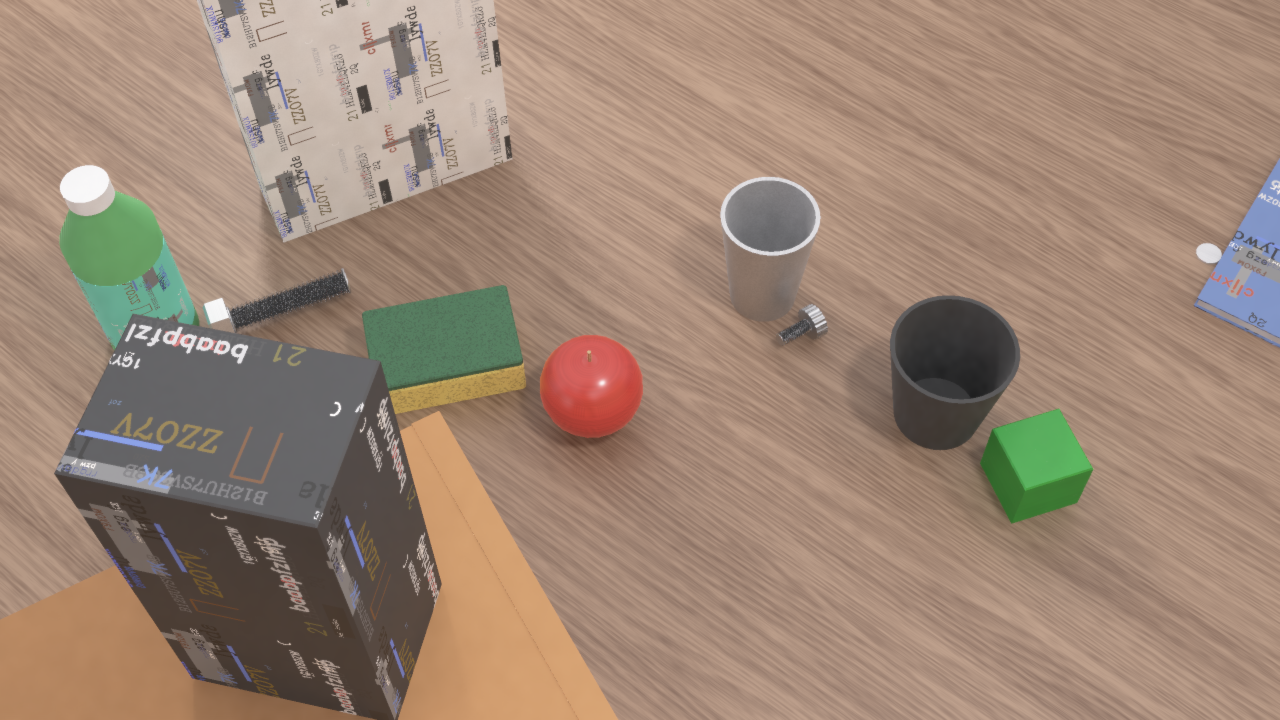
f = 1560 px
From the camera's viewpoint, is pixel (x=630, y=209) closer in than the box at pixel (x=260, y=512)?

No.

Range to the bottle at pixel (x=119, y=255)?

Close to 39.2 inches.

I need the actual distance from the bottle at pixel (x=119, y=255) to the bolt at pixel (x=806, y=325), not the on-screen one.

18.1 inches or so.

Between the coin at pixel (x=1208, y=253) and pixel (x=461, y=48), how far is it?

Just about 22.0 inches.

What's the range from the camera to the bolt at pixel (x=806, y=325)?

Somewhere near 42.8 inches.

